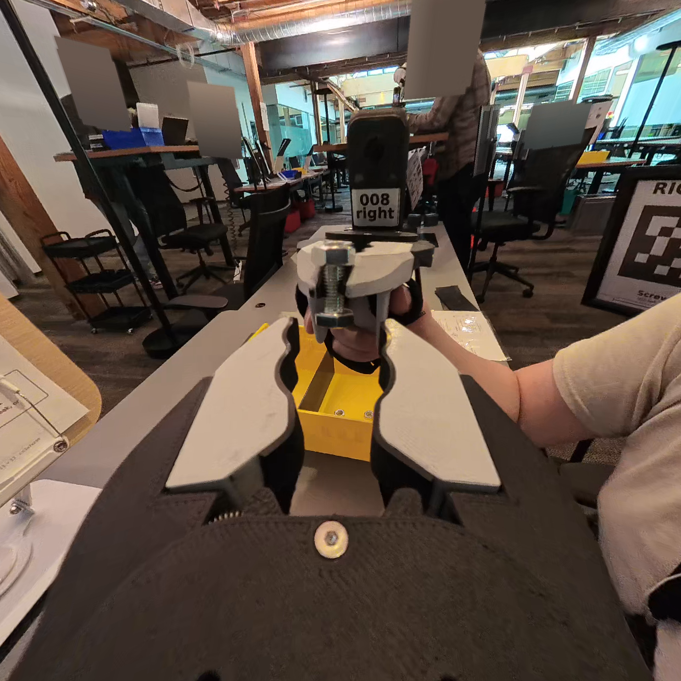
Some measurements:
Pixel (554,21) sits 4.21 m from the camera.
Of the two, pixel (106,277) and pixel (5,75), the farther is pixel (5,75).
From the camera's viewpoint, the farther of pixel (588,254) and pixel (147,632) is pixel (588,254).
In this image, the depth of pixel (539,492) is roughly 0.06 m.
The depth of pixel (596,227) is 3.37 m.
